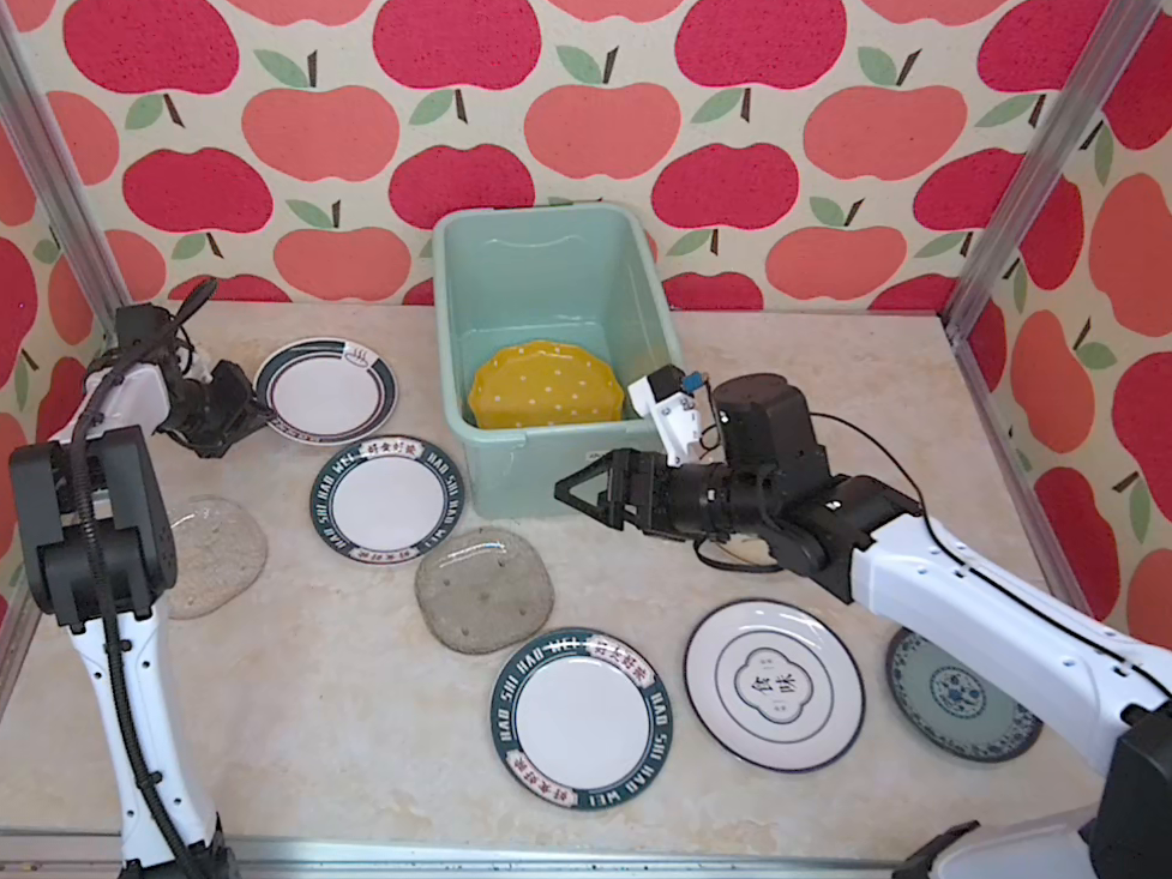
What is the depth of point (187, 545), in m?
1.004
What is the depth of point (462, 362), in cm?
117.3
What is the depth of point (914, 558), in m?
0.560
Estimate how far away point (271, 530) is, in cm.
101.6
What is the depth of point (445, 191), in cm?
112.6
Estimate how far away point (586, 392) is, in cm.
113.5
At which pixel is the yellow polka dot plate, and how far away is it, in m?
(524, 386), 1.141 m
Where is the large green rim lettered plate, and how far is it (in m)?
(582, 718), 0.871 m
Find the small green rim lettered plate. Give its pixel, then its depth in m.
(392, 497), 1.039 m
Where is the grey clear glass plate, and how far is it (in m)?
(481, 588), 0.974 m
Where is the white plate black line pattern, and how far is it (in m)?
(773, 684), 0.895 m
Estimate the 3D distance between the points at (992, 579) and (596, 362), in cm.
66.6
